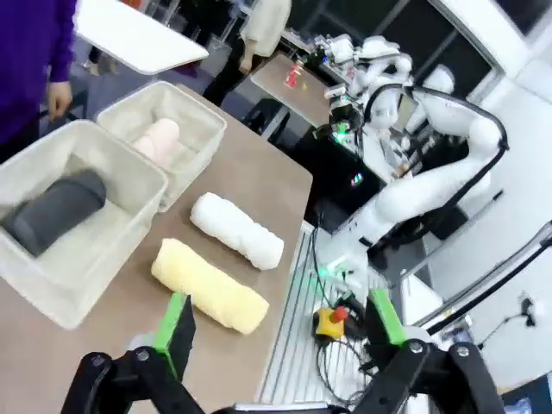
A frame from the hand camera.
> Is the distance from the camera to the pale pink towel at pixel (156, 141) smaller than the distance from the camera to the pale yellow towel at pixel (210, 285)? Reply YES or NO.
NO
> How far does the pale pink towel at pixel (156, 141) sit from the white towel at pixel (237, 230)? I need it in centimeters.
~27.0 centimeters
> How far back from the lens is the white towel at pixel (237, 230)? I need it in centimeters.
~63.8 centimeters
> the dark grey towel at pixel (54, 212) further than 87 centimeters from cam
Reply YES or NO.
NO
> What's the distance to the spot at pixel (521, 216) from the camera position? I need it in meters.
~1.999 meters
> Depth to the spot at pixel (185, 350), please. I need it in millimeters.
~120 millimeters
